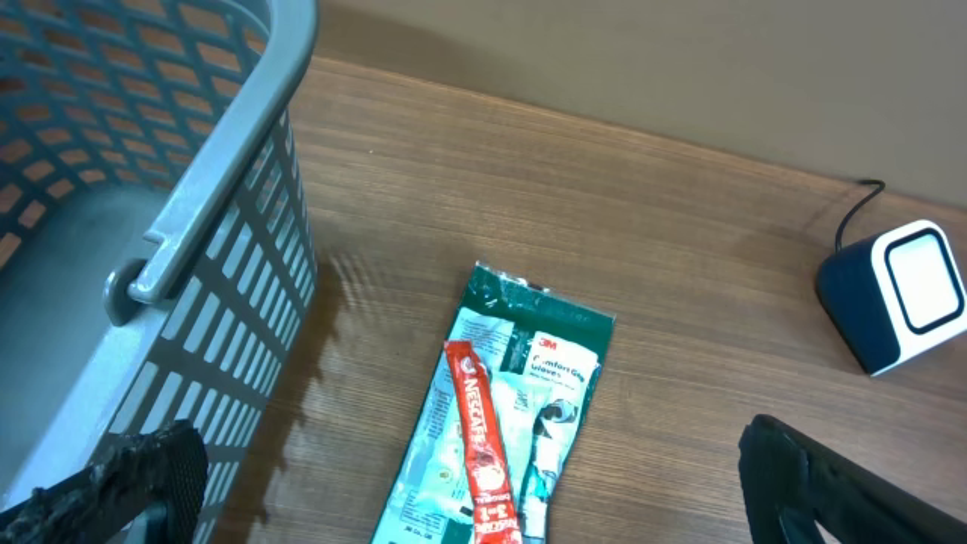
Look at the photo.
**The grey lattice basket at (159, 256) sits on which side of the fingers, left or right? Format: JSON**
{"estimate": "left"}

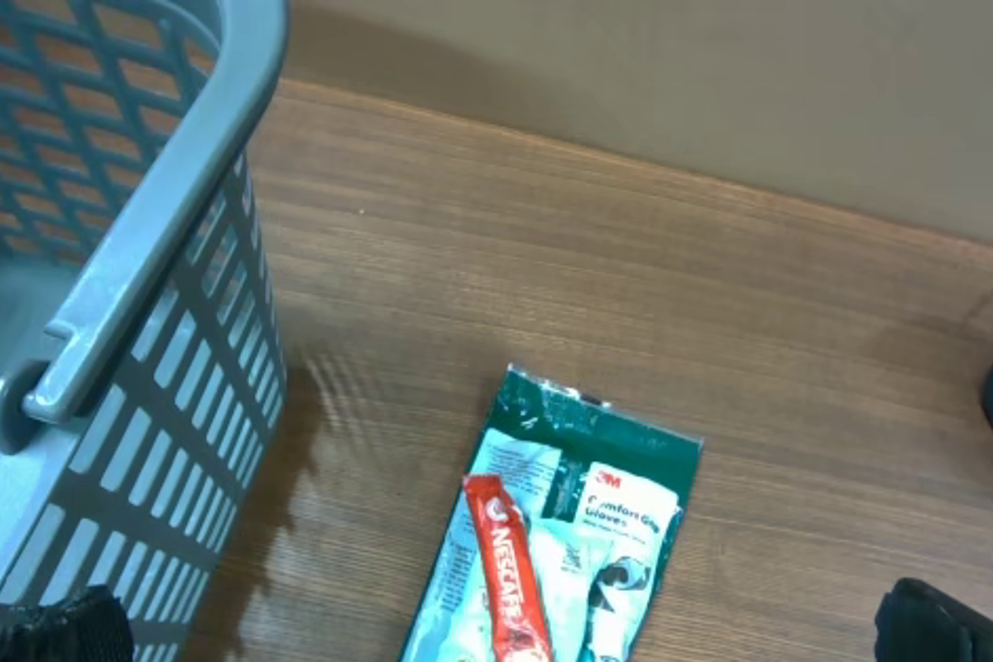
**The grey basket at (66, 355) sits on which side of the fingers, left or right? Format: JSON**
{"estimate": "left"}

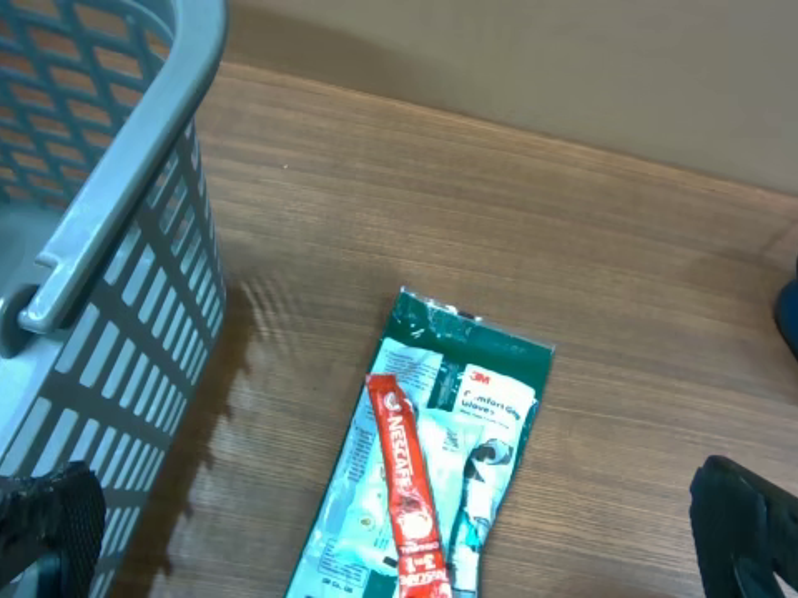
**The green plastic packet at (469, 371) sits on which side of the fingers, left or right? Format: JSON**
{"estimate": "right"}

